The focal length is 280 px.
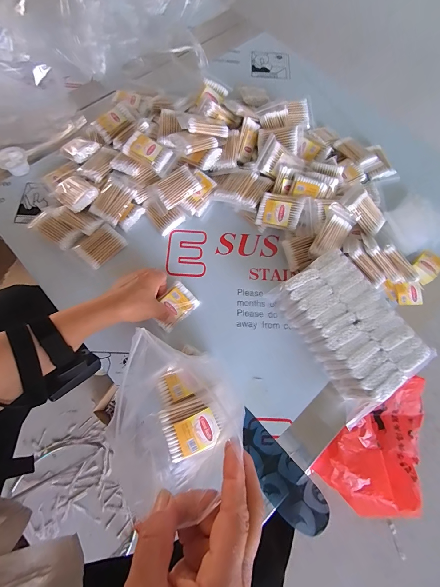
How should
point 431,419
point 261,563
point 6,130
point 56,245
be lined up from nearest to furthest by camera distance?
point 261,563, point 56,245, point 6,130, point 431,419

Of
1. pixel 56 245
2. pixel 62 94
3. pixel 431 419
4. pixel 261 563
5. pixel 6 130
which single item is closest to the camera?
pixel 261 563

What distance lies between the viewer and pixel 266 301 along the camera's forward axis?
1.589 feet

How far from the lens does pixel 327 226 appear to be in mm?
466

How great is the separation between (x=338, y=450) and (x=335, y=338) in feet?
1.329

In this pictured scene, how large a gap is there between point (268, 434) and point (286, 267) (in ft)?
0.902

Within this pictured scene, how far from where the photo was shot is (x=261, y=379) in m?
0.441

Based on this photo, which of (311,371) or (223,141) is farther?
(223,141)

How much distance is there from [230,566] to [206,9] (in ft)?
3.363

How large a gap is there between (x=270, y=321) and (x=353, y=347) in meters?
0.135

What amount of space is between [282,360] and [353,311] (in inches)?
5.15

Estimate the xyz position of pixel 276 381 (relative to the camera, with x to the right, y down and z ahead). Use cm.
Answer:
(8.8, 13.8, 44.2)

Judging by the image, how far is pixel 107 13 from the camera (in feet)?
1.879

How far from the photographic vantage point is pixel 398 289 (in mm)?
495

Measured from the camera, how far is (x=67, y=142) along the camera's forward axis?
1.853 feet

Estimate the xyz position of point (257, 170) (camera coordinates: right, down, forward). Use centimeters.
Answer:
(6.9, -22.6, 51.9)

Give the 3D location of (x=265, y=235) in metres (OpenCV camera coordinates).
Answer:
(0.084, -0.109, 0.524)

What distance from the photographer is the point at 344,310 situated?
408 millimetres

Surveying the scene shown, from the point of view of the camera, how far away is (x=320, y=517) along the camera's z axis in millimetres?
384

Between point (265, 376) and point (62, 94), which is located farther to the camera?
point (62, 94)

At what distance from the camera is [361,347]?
390 millimetres

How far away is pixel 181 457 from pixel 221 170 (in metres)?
0.472

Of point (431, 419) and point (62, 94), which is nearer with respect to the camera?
point (62, 94)
